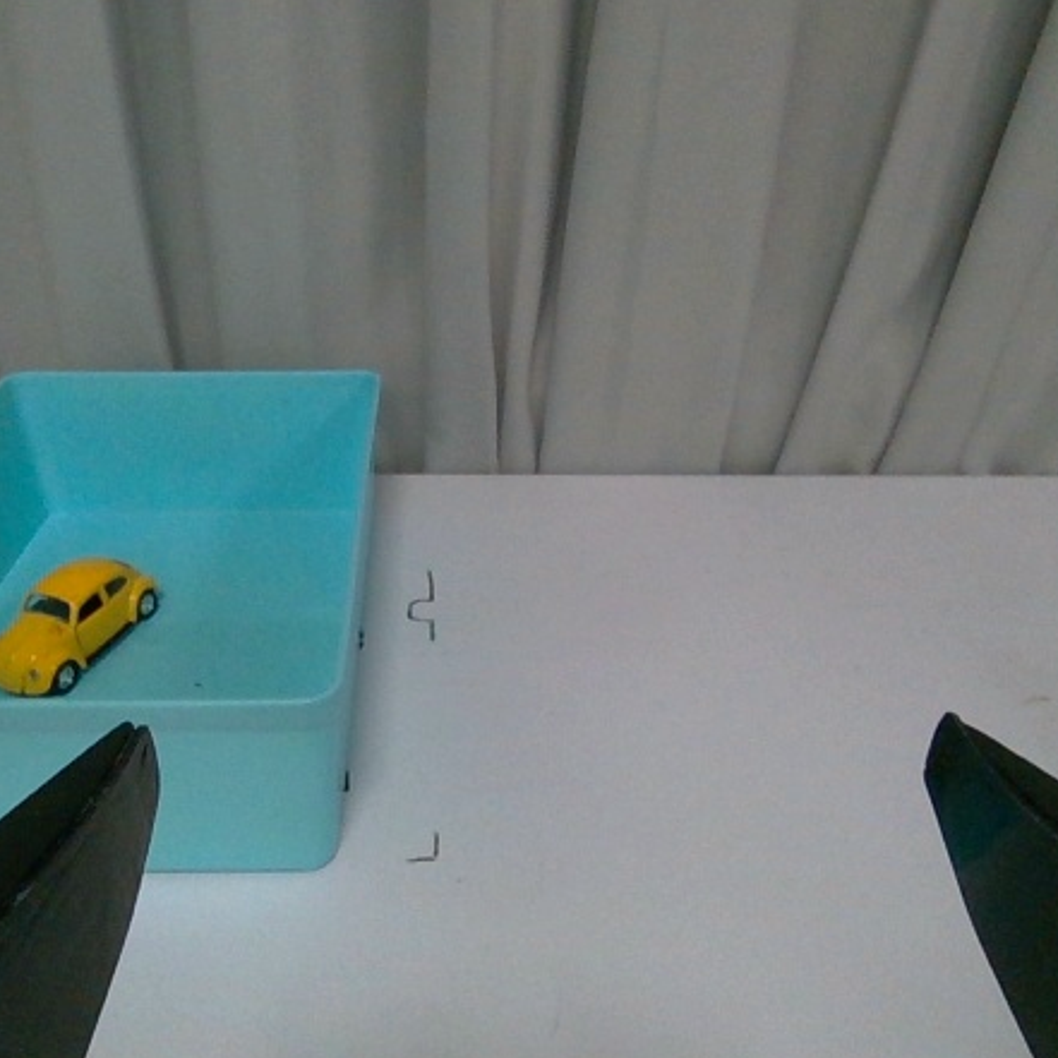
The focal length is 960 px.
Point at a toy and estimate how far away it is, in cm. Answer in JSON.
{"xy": [75, 612], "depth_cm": 48.3}
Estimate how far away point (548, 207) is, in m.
0.56
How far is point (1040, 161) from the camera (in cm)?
55.0
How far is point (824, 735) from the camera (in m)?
0.47
